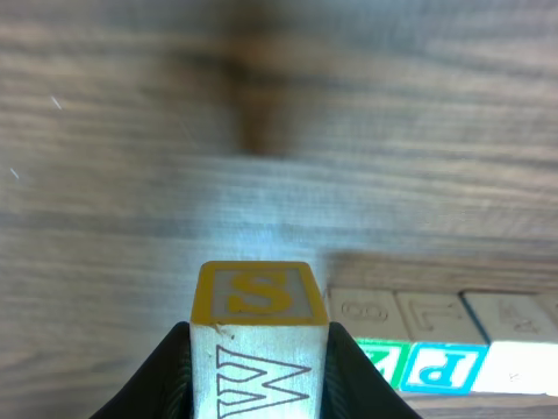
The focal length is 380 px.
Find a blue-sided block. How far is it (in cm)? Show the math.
Position in the image: (444, 364)
Endpoints: (406, 366), (478, 370)
Size in pixels = √((478 − 406)² + (370 − 366)²) = 72 px
Physical size ≈ 2.9 cm
Distance from the camera = focal length × physical size / size in pixels = 380 × 2.9 / 72 = 15.3 cm
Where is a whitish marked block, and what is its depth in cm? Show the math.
Position in the image: (258, 319)
Endpoints: (191, 340), (326, 340)
Size in pixels = 326 − 191 = 135 px
Physical size ≈ 2.9 cm
Distance from the camera = focal length × physical size / size in pixels = 380 × 2.9 / 135 = 8.2 cm
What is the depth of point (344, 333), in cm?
8.6
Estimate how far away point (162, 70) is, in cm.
12.9
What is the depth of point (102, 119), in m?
0.138
